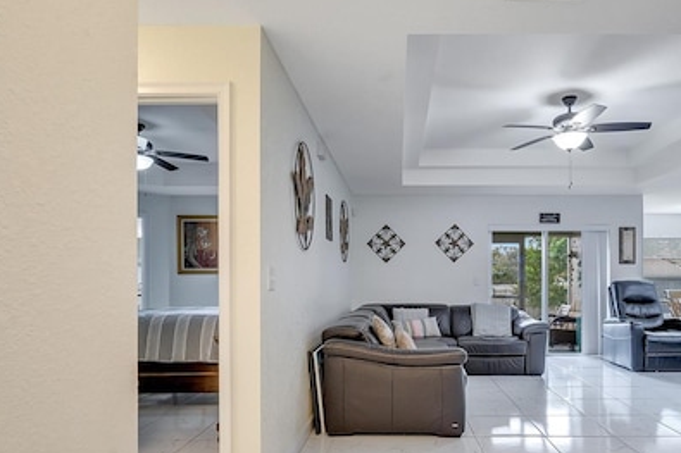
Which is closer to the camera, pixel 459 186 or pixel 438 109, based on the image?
pixel 438 109

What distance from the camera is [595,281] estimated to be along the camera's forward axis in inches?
282

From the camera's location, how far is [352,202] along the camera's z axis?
744cm

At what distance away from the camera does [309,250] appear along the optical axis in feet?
12.6

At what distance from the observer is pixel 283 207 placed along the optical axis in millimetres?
3048

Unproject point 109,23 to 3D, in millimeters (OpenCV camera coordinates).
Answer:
(-483, -428, 1163)

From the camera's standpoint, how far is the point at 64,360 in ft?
3.13

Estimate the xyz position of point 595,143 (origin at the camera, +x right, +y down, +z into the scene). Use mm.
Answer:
(3337, -1074, 5970)

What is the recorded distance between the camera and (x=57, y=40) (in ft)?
3.30

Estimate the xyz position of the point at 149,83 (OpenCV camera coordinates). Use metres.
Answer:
(-0.95, -0.71, 2.70)

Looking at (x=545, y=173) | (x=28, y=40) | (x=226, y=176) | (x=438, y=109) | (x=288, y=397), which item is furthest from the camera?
(x=545, y=173)

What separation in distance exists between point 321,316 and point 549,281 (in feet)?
14.8

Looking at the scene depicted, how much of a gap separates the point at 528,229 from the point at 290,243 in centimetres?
529

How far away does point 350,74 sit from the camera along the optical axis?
316 cm

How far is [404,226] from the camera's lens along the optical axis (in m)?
7.50

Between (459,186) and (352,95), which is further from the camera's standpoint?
(459,186)

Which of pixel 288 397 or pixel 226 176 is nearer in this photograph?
pixel 226 176

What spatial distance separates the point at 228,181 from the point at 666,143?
202 inches

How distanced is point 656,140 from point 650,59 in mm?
2312

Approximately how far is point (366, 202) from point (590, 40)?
4.53 m

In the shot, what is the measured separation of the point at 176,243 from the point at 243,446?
584cm

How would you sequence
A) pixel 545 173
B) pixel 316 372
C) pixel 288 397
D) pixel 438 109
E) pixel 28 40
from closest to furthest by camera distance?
pixel 28 40
pixel 288 397
pixel 316 372
pixel 438 109
pixel 545 173

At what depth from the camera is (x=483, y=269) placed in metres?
7.28
